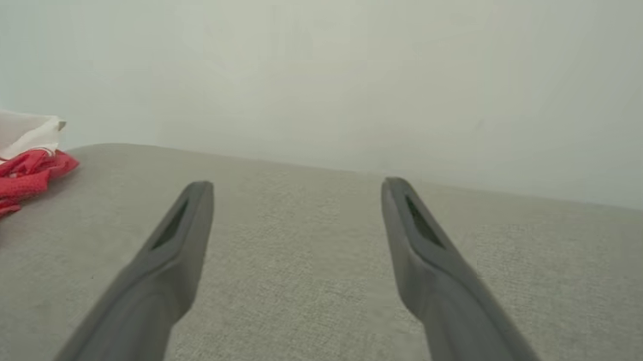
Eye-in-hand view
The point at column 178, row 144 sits 75.0 centimetres from the camera.
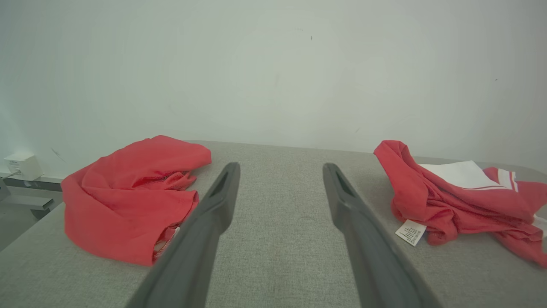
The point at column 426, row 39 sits 54.4 centimetres from the camera.
